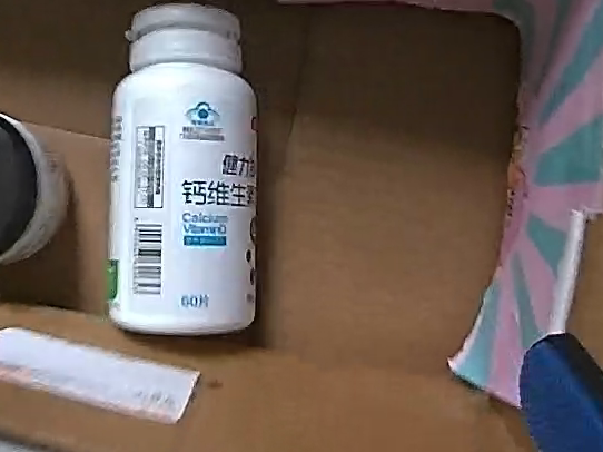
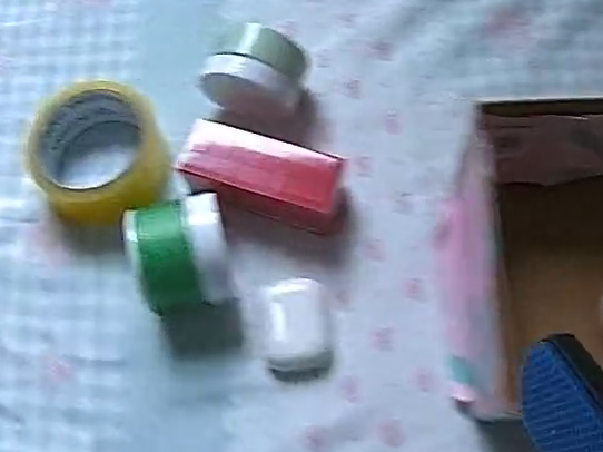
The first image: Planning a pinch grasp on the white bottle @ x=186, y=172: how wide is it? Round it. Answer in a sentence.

It's about 5 centimetres across.

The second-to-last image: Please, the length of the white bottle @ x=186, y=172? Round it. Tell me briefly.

Best guess, 12 centimetres.

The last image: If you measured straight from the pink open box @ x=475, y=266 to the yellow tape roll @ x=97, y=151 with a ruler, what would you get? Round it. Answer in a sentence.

My estimate is 30 centimetres.

